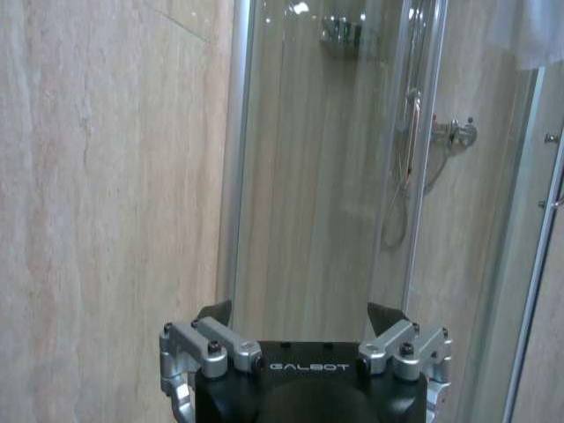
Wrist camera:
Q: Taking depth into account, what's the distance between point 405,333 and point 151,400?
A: 0.592 m
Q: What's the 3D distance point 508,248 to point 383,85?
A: 0.830 m
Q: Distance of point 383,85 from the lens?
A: 0.597 m
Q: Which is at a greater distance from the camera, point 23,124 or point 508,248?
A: point 508,248
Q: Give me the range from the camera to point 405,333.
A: 0.137 m
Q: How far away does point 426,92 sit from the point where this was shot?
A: 0.596 m
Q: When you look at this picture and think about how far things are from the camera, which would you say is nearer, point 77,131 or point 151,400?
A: point 77,131
